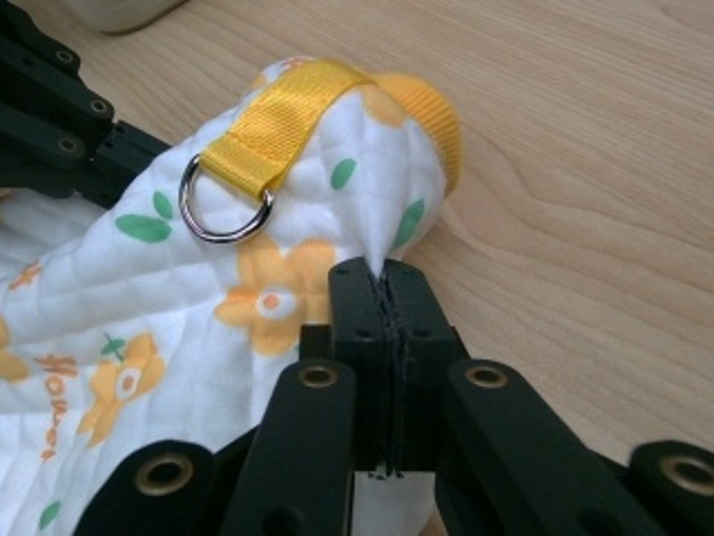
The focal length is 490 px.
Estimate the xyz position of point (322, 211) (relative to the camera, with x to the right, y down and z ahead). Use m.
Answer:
(-0.007, -0.011, 0.095)

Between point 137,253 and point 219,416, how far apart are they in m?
0.036

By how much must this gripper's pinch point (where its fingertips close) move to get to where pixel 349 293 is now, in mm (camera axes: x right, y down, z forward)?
(-4, -2, -27)

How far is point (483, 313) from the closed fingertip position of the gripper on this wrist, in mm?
46

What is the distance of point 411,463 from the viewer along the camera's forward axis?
0.251ft

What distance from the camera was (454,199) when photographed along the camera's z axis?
167 mm

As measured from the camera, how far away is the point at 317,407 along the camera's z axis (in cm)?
6.1

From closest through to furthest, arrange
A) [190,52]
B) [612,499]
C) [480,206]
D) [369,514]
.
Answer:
[612,499] → [369,514] → [480,206] → [190,52]

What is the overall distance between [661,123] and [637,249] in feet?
0.177

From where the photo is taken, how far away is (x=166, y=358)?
92 mm

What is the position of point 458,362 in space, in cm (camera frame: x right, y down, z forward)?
(1.5, 1.4, 7.4)

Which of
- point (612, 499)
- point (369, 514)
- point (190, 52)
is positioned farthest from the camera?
point (190, 52)

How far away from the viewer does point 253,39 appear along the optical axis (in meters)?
0.242

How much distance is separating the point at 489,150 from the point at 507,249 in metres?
0.043

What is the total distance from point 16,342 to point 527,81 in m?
0.190

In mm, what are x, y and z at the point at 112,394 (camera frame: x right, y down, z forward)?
(-50, 26, 96)

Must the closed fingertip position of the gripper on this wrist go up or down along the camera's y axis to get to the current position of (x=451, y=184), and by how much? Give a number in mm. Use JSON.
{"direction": "up", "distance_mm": 30}

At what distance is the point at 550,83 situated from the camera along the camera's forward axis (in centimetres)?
18.9

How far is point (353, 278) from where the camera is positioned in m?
0.090

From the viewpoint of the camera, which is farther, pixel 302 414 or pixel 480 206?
pixel 480 206

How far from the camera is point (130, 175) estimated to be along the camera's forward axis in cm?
14.5

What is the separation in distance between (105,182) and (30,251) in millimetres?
32

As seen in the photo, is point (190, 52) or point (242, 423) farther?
point (190, 52)

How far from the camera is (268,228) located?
94 millimetres

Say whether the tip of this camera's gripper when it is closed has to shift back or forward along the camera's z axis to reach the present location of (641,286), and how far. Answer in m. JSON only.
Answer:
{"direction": "forward", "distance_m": 0.027}

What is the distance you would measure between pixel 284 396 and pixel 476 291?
0.096 meters

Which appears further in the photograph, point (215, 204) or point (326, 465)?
point (215, 204)
